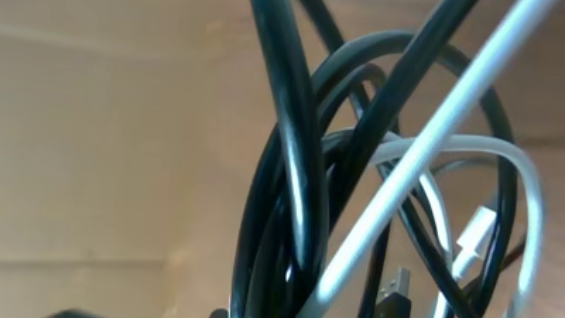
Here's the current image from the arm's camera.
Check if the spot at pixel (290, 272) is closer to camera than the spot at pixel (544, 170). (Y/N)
Y
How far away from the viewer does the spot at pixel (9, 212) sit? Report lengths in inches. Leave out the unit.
28.5
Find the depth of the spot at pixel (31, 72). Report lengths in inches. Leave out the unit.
27.3
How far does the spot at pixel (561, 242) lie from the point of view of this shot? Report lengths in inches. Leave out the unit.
10.9
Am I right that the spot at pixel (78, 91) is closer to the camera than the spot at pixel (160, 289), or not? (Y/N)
Y
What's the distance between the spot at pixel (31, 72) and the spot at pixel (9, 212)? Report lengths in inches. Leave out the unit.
9.2
